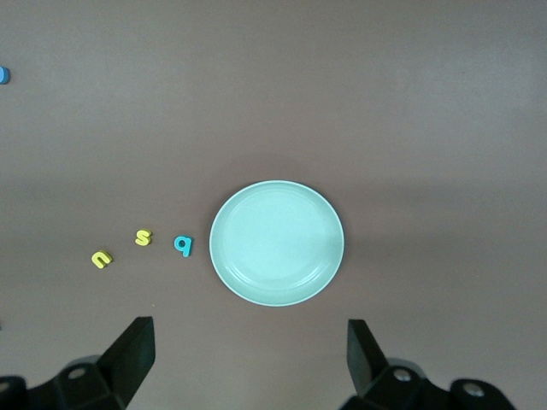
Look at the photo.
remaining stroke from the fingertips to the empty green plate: 13.6 in
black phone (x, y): black phone not visible
